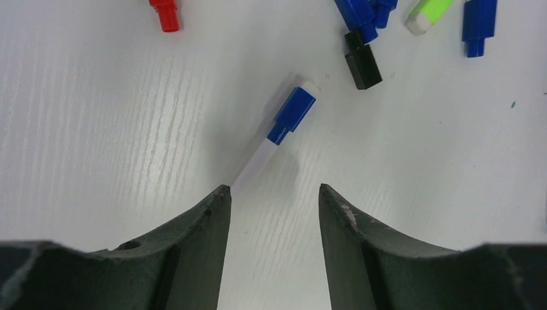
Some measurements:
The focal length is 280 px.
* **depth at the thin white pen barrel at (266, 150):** 17.2 cm
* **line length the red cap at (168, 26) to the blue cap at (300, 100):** 8.0 cm
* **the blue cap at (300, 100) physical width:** 1.3 cm
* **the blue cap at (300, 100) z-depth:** 15.8 cm
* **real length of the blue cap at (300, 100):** 3.5 cm
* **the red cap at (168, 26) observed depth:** 14.2 cm
